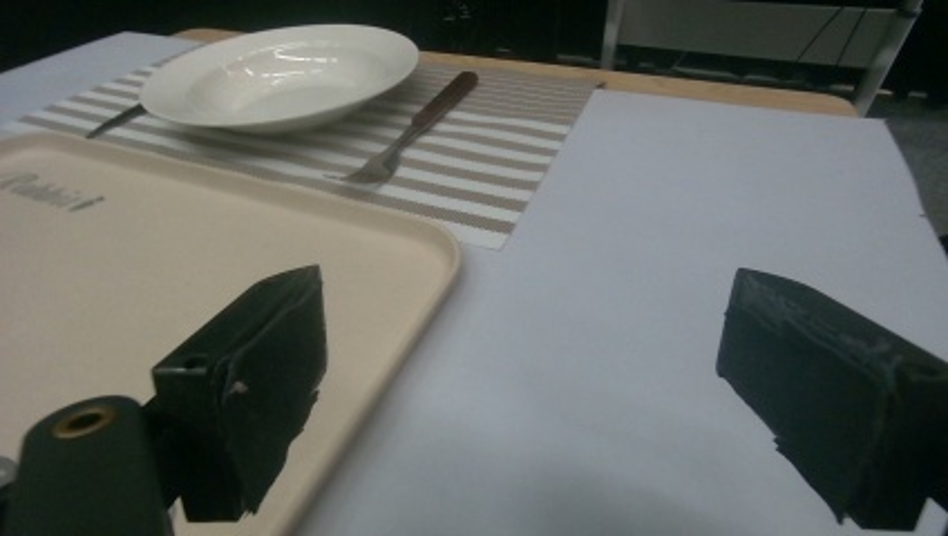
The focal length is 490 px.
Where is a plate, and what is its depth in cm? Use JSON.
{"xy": [273, 81], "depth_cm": 43.5}
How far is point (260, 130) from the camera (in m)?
0.340
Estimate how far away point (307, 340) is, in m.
0.082
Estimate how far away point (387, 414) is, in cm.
19.1
